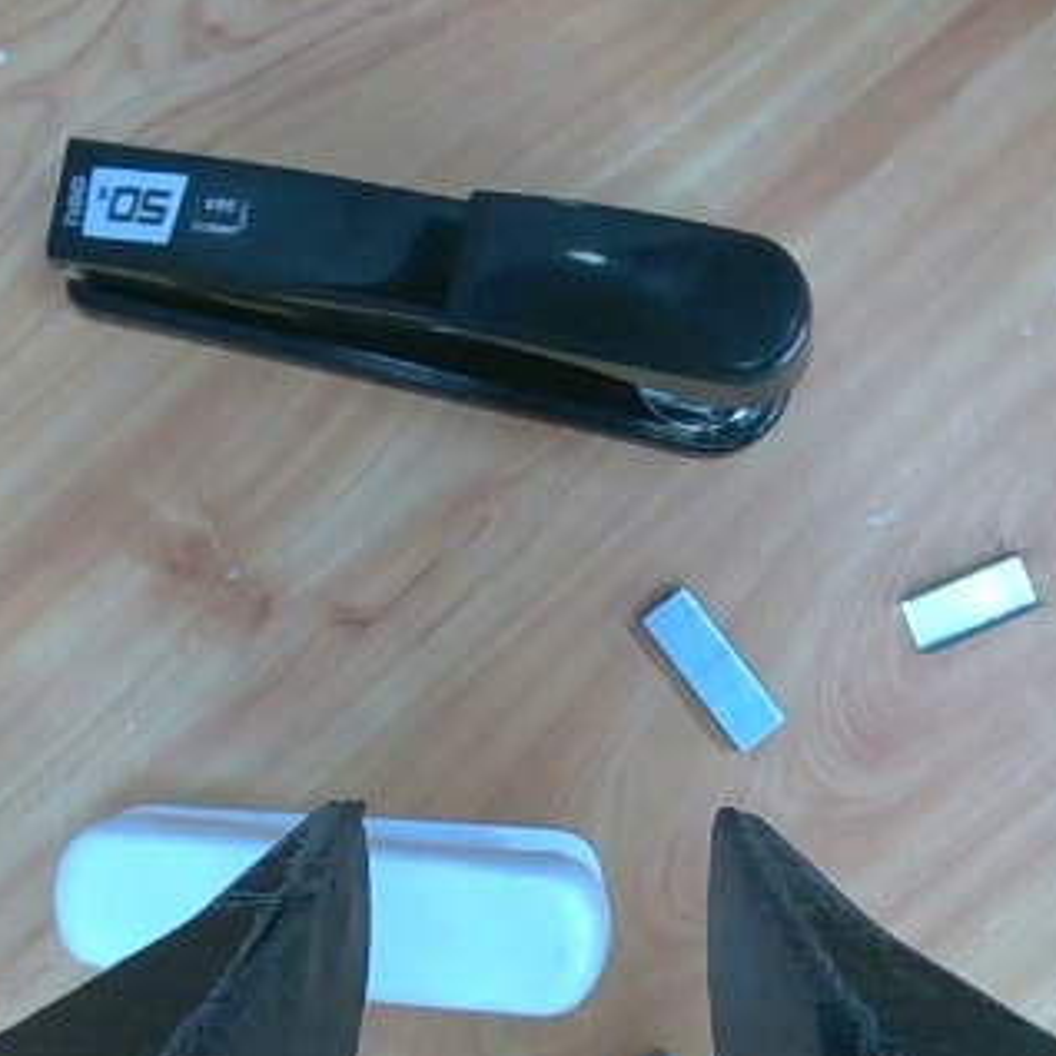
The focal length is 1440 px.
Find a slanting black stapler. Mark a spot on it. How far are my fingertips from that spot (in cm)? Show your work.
Where the fingertips would meet: pixel (533, 836), depth ≈ 14.9 cm
Slanting black stapler: pixel (606, 320), depth ≈ 25.1 cm
Forward = object depth − fingertip depth = 25.1 − 14.9 = 10.2 cm
Right of the fingertips ≈ 1.2 cm
Down from the fingertips ≈ -7.8 cm
Straight-line distance = √(forward² + right² + down²) = √(10.2² + 1.2² + (-7.8)²) = 12.9 cm
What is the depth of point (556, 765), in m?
0.31
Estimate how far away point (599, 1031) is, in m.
0.31
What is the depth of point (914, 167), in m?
0.31
